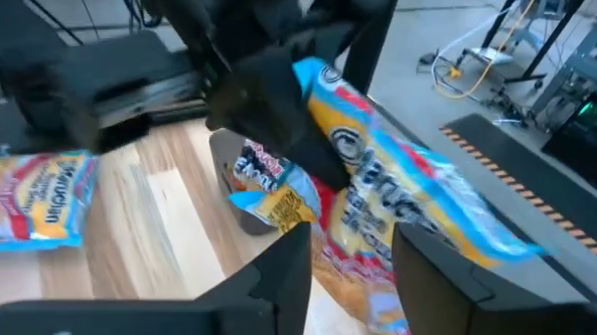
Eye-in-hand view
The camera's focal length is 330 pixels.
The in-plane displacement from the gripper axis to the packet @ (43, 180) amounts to 0.343 m left and 0.080 m down.
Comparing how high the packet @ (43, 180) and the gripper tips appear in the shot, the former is higher.
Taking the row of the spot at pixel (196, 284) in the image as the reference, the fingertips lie above it.
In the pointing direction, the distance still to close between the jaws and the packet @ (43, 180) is 0.264 m.
